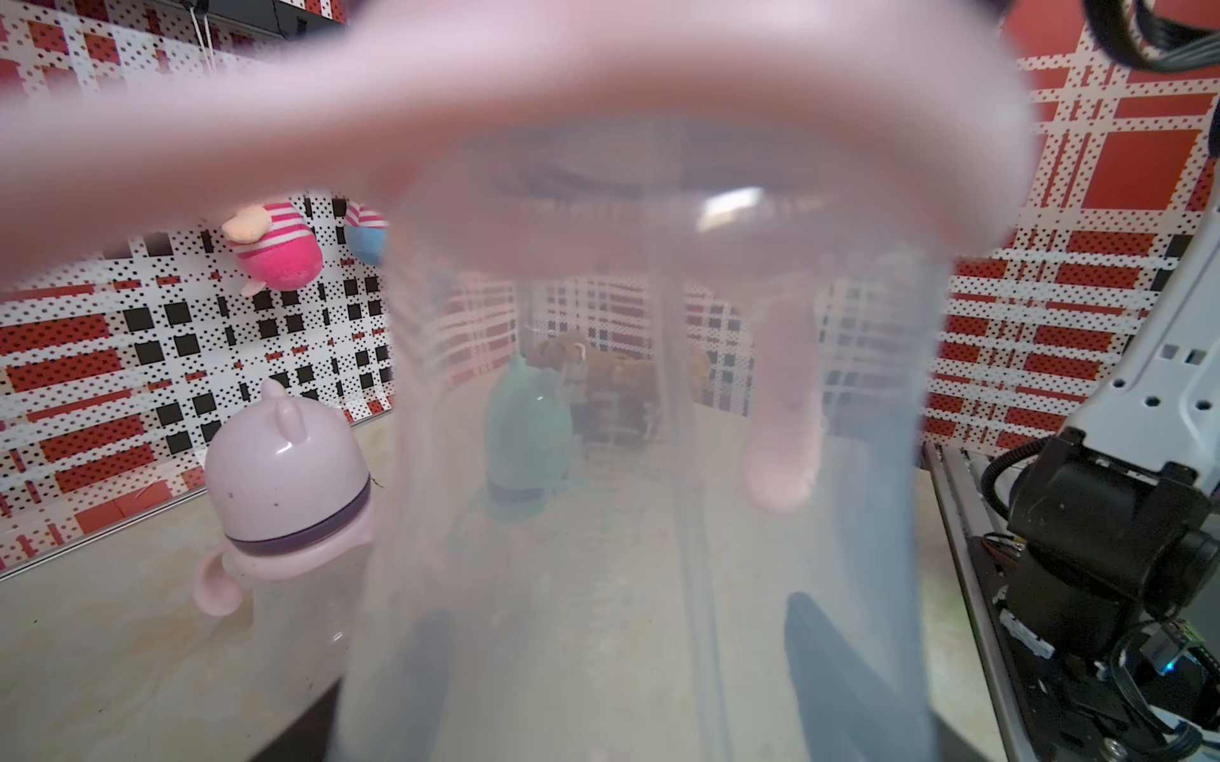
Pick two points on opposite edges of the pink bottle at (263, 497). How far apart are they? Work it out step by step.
True size ≈ 8.0 cm
Edge pixels: (225, 423), (303, 573)
Apparent size = √((303 − 225)² + (573 − 423)²) = 169 px
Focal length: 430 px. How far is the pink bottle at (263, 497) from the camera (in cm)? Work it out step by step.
Distance = focal length × true size ÷ apparent size = 430 × 8.0 ÷ 169 = 20.4 cm
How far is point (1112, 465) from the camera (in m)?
0.260
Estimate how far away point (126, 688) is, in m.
0.278
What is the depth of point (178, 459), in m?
0.492
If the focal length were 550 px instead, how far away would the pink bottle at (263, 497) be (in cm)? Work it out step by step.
Distance = focal length × true size ÷ apparent size = 550 × 8.0 ÷ 169 = 26.0 cm
